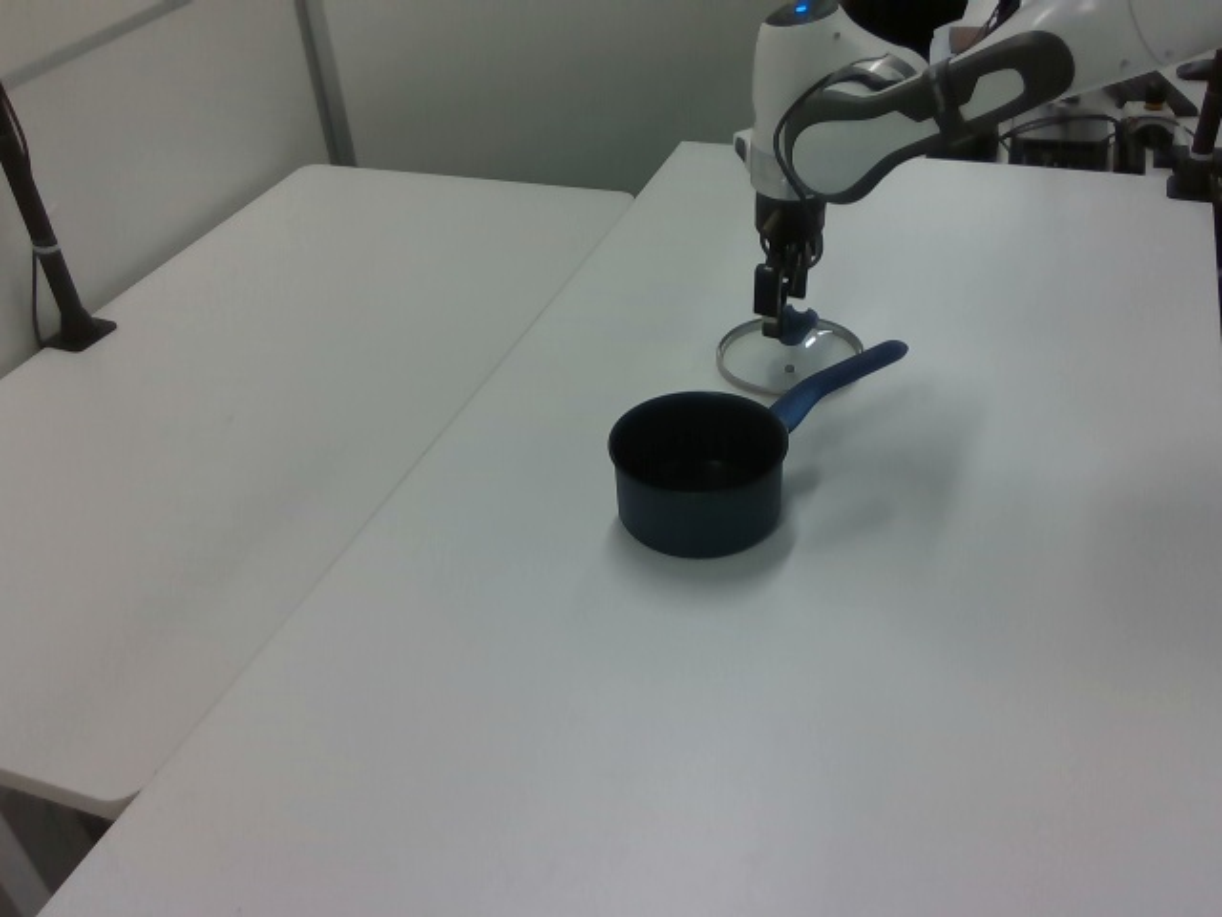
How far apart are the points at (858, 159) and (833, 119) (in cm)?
4.1
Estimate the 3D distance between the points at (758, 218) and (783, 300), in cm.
9.3
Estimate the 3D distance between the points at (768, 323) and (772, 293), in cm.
5.7
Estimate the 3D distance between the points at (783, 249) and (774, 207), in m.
0.05
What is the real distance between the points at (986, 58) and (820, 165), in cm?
16.4
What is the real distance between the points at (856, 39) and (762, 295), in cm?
27.7
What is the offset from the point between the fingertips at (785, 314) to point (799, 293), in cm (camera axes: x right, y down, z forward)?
1.9, -2.7, 2.2
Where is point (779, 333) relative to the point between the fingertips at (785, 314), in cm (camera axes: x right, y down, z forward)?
-1.2, 2.6, -3.8
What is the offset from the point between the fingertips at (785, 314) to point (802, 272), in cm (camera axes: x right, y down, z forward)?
2.0, -4.8, 0.1
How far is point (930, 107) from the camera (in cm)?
97.0
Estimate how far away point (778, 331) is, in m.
1.29
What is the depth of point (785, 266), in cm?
124.4
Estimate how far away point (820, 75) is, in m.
1.10
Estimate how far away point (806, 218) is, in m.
1.21
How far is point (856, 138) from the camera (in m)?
1.01
